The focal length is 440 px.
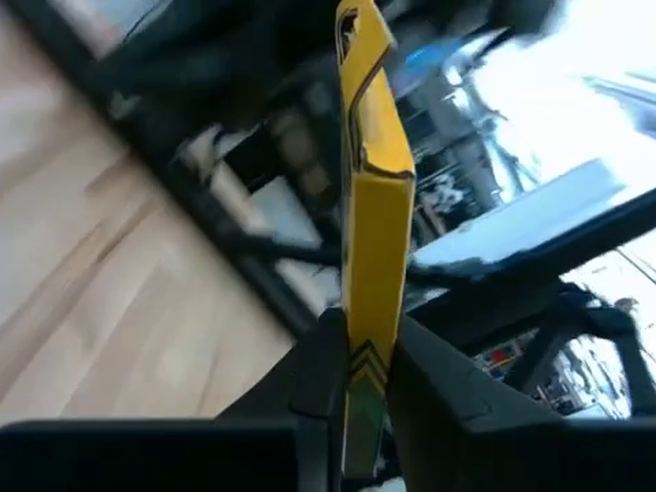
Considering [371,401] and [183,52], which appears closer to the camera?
[371,401]

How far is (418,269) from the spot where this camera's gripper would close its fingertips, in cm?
43.1

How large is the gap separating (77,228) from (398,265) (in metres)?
0.323

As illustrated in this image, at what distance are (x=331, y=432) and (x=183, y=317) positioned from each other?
0.349 metres

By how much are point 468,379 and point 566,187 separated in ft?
13.939

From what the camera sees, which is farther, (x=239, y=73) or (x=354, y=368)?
(x=239, y=73)

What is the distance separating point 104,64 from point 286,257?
1.085ft

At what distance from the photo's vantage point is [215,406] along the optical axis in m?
0.363

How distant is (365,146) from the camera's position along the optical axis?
0.070 m

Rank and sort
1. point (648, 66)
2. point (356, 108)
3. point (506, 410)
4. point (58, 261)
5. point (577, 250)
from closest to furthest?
point (506, 410)
point (356, 108)
point (58, 261)
point (577, 250)
point (648, 66)

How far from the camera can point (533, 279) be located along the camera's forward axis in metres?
0.491

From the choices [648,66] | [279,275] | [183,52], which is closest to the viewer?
[183,52]

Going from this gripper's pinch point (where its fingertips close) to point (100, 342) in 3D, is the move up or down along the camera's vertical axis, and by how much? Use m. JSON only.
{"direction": "down", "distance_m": 0.045}

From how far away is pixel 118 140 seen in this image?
431mm

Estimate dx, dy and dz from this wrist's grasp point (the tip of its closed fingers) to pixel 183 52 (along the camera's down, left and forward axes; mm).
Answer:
(-108, 74, 91)

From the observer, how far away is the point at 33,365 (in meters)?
0.246

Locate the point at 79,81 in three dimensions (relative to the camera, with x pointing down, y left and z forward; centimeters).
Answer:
(-15.5, 23.3, 41.1)

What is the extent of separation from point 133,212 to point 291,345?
9.69 inches

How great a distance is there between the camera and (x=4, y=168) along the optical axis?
0.296m

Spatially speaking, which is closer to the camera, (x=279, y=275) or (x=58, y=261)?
(x=58, y=261)

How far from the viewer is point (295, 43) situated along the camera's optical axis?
0.216 m

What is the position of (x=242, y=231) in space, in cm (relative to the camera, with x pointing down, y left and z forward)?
(-1.6, 9.6, 49.8)

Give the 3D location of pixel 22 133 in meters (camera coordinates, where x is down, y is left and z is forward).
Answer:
(-0.085, 0.229, 0.327)

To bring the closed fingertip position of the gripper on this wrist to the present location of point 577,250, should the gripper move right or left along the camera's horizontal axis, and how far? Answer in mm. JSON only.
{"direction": "right", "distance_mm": 260}

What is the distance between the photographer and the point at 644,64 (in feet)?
12.053

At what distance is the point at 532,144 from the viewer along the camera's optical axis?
163.96 inches

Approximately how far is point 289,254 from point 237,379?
153 millimetres
